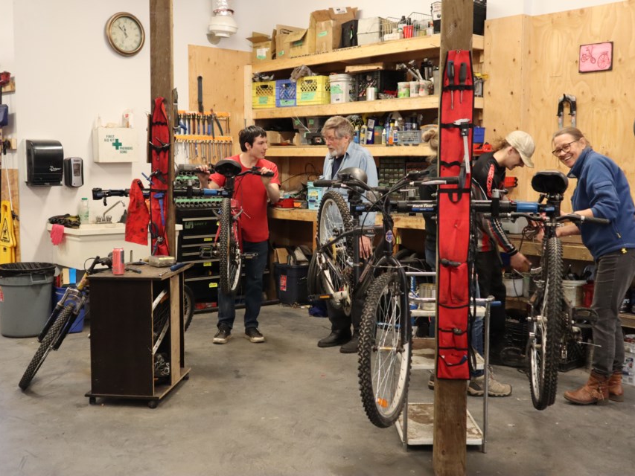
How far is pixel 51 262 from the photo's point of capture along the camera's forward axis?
640 centimetres

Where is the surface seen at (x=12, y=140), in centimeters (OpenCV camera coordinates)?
(-265, -84, 624)

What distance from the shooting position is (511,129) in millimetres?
5894

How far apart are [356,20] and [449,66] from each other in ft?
13.0

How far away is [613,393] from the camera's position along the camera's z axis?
4.52m

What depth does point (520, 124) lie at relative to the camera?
5.85m

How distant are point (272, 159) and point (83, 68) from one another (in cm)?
230

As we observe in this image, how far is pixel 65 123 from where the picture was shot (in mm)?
6454

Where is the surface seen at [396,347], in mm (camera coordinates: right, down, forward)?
(355, 494, 3272)

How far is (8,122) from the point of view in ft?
20.6

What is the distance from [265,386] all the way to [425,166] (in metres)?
2.85

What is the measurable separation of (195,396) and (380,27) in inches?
150

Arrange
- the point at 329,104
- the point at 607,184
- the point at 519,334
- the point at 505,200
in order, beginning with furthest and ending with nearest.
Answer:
the point at 329,104
the point at 519,334
the point at 607,184
the point at 505,200

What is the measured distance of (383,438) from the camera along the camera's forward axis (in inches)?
150

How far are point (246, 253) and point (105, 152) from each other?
6.71 ft

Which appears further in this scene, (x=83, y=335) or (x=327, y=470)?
(x=83, y=335)

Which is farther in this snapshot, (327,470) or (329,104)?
(329,104)

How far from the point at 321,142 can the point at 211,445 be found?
161 inches

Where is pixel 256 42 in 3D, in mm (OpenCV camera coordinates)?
(-656, -2107, 7777)

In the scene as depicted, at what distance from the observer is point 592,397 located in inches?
173

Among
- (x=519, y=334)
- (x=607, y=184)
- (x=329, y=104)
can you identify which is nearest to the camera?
(x=607, y=184)

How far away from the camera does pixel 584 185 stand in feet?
14.0

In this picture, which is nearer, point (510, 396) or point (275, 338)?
point (510, 396)
